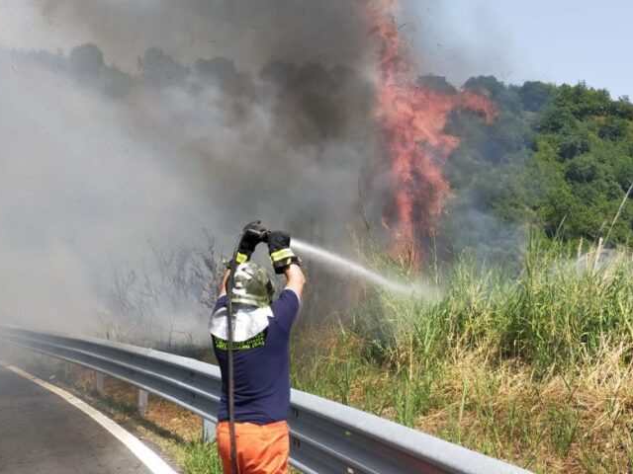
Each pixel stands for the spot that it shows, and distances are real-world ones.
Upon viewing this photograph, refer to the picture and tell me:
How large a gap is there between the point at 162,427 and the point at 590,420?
4024 millimetres

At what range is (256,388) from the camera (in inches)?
136

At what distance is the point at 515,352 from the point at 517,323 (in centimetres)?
23

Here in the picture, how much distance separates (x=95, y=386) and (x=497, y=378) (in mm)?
6055

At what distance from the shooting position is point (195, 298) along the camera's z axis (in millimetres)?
13270

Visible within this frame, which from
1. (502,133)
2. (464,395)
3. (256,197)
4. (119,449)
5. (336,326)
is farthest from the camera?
(502,133)

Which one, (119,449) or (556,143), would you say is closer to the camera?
(119,449)

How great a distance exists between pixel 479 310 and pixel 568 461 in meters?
2.22

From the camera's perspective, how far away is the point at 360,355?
714 centimetres

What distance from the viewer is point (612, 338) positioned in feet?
18.8

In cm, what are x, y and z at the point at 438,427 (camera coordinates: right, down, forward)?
(81, 126, 532)

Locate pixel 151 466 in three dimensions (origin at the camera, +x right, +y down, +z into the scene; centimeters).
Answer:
(-119, 166, 586)

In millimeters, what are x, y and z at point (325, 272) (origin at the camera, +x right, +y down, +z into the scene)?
(117, 436, 9993)

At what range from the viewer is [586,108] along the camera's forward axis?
170 ft

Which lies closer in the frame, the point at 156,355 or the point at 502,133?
the point at 156,355

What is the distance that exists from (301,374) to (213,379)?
1.42 meters

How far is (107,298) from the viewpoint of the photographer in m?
16.4

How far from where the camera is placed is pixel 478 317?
6.65 m

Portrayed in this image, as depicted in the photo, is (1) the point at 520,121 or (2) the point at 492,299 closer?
(2) the point at 492,299

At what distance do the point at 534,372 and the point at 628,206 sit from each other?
25.6 meters

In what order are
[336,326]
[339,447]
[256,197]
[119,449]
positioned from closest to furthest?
[339,447]
[119,449]
[336,326]
[256,197]

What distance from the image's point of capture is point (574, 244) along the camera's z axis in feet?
24.9

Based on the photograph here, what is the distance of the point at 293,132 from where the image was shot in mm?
14962
